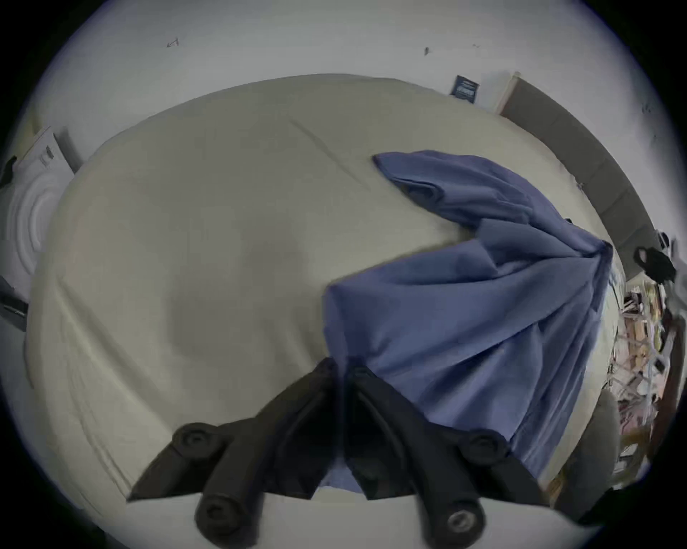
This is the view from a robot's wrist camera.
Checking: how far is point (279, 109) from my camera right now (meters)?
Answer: 0.27
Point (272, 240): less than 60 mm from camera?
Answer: No.
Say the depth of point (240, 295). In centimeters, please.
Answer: 13
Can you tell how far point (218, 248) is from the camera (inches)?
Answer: 6
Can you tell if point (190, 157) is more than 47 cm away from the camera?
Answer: No.
